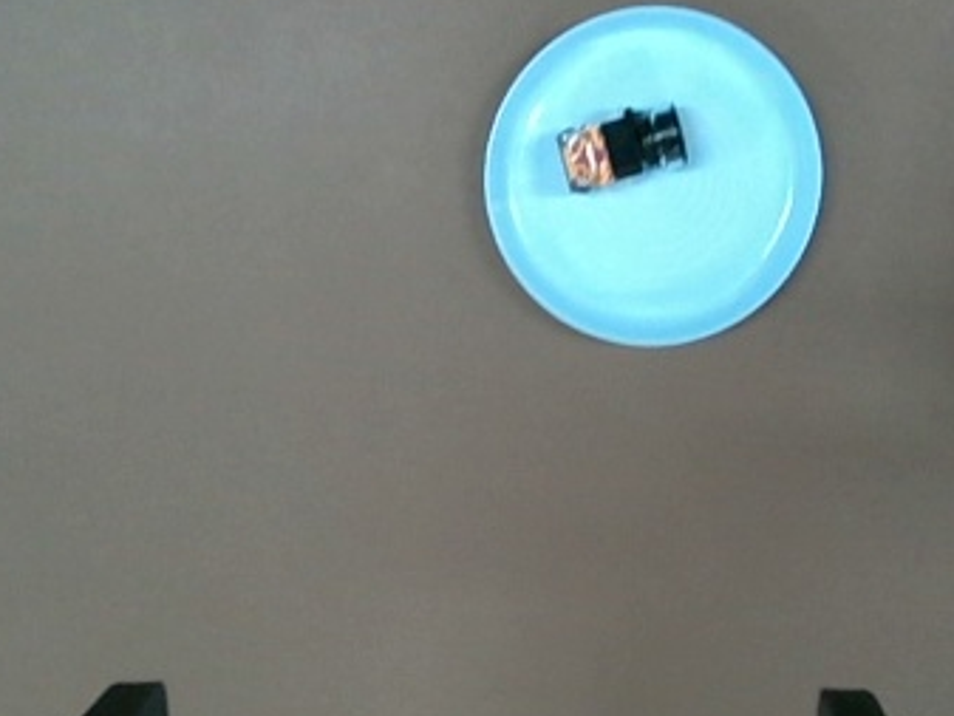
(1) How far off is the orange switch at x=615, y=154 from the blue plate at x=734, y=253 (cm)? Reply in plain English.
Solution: From the blue plate at x=734, y=253 to the orange switch at x=615, y=154 it is 9.0 centimetres.
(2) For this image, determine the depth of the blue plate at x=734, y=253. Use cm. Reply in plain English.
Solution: The distance from the camera to the blue plate at x=734, y=253 is 62.0 centimetres.
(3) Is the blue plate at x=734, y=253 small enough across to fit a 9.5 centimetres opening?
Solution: no
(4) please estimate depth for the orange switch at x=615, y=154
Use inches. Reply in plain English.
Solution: The distance from the camera to the orange switch at x=615, y=154 is 23.2 inches.
